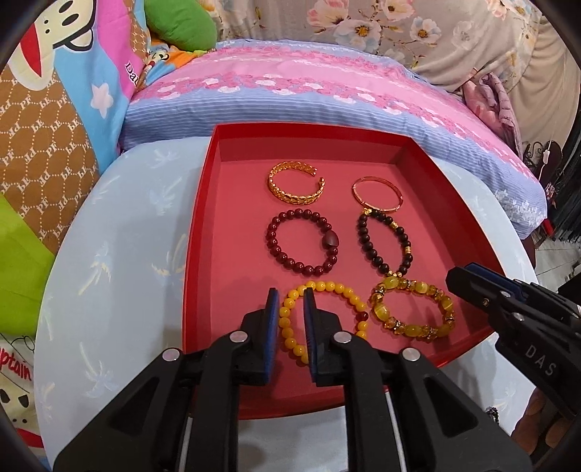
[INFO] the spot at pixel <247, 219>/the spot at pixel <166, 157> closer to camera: The spot at pixel <247, 219>
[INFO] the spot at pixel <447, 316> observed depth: 0.147 metres
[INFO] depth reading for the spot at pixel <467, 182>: 0.289 metres
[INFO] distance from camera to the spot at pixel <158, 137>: 0.299 metres
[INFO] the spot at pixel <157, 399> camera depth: 0.043 metres
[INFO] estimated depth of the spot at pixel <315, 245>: 0.184 metres
